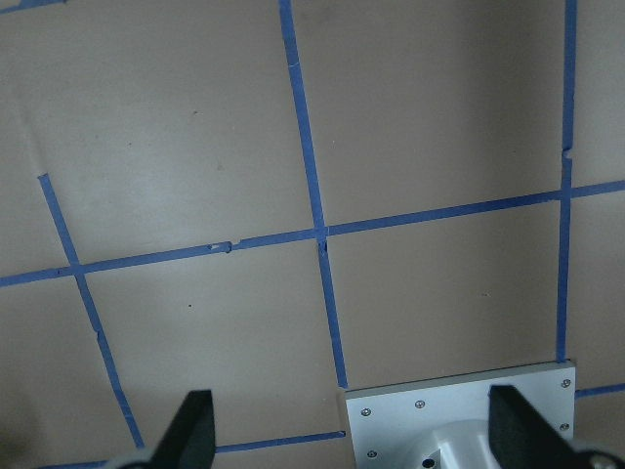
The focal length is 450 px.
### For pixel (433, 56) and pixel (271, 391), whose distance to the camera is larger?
pixel (271, 391)

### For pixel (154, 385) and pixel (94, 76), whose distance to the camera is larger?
pixel (154, 385)

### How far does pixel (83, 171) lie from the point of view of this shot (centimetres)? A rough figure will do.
~42 centimetres

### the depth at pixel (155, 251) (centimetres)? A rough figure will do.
~45 centimetres

